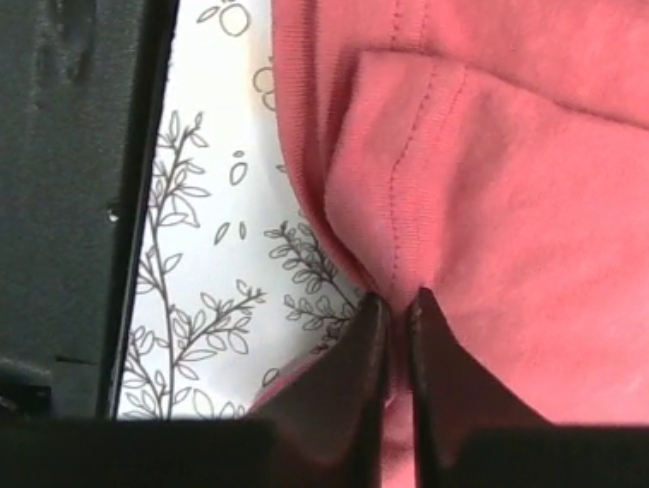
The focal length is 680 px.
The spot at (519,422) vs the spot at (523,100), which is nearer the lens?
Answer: spot at (519,422)
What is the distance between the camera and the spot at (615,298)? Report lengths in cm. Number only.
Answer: 14.6
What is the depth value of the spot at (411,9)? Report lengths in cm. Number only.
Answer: 12.5
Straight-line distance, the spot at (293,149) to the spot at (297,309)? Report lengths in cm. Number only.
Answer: 3.8
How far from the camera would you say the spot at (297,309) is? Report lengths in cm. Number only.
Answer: 15.3
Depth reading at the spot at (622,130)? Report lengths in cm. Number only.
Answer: 13.1
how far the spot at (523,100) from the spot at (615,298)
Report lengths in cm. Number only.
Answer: 5.2
